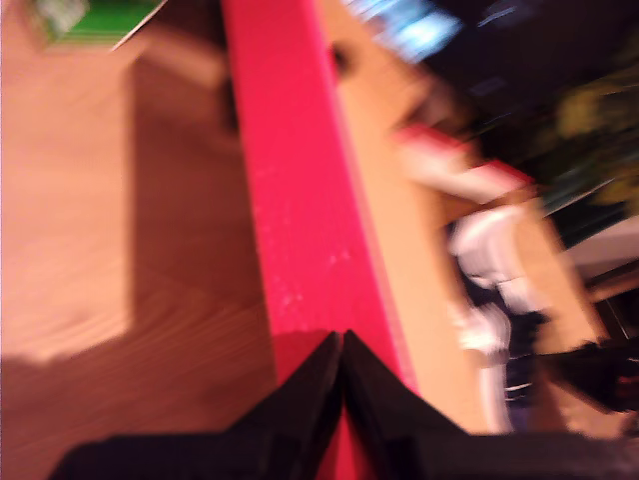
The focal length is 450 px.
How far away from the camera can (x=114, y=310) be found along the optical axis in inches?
13.16

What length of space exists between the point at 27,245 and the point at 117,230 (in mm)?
64

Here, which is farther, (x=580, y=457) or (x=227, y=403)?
(x=227, y=403)

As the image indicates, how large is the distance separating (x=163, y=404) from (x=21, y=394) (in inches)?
3.32

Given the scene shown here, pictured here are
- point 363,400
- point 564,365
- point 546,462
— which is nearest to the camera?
point 546,462

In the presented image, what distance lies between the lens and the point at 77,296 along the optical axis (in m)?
0.325

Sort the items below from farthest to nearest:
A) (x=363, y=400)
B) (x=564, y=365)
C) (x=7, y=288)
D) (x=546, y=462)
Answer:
(x=564, y=365) → (x=7, y=288) → (x=363, y=400) → (x=546, y=462)

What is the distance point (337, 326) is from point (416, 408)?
0.167ft

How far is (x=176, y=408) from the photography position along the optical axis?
0.319 meters

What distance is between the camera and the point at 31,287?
12.24 inches

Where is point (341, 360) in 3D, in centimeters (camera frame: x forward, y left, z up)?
(11.4, -0.3, -2.8)

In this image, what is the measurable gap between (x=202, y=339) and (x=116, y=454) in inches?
12.30

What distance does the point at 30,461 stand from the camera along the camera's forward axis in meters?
0.259

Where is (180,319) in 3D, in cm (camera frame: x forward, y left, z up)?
(35.5, 11.8, -5.5)

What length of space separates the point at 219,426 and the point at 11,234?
0.201 m

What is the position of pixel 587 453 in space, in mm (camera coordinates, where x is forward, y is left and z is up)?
(53, -30, -24)

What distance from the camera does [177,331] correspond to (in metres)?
0.348

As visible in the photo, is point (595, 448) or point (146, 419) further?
point (146, 419)

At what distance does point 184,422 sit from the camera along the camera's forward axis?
317mm

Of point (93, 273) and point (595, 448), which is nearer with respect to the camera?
point (595, 448)

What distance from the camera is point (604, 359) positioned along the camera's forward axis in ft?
1.462

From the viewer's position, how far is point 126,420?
0.298 meters

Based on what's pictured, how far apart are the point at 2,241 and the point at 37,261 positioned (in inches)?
1.00
